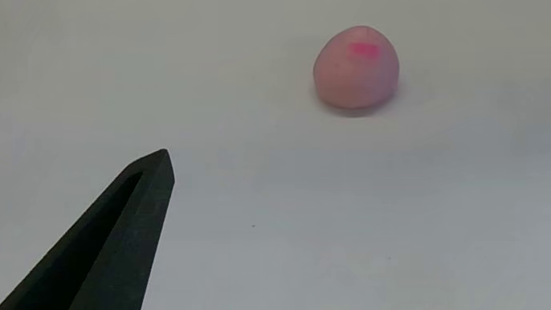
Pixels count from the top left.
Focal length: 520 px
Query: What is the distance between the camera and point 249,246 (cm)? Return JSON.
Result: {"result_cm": 30.6}
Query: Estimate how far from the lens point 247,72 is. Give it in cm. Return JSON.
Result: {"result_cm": 42.8}
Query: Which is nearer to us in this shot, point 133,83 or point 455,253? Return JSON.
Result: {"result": "point 455,253"}
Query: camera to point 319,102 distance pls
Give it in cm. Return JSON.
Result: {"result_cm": 39.5}
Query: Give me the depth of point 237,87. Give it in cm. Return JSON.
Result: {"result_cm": 41.5}
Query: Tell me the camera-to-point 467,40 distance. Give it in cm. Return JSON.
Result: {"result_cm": 43.9}
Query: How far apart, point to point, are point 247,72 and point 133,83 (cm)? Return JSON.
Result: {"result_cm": 9.1}
